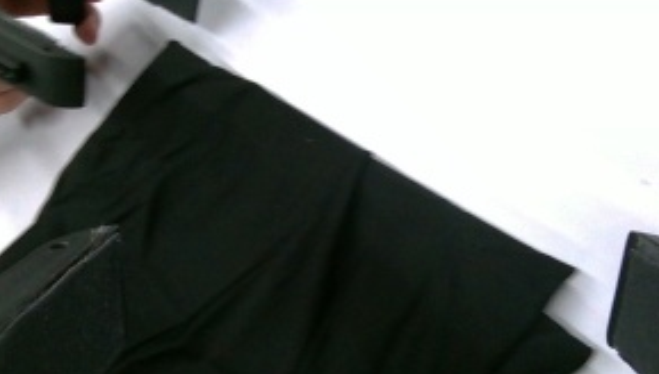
[INFO] lens-to-pixel (183, 181) distance: 22.1 cm
[INFO] nearer to lens (pixel (277, 126) / pixel (236, 359)): Pixel (236, 359)
[INFO] pixel (258, 174) camera depth: 20.8 cm
[INFO] pixel (277, 126) → pixel (600, 110) length: 12.4 cm
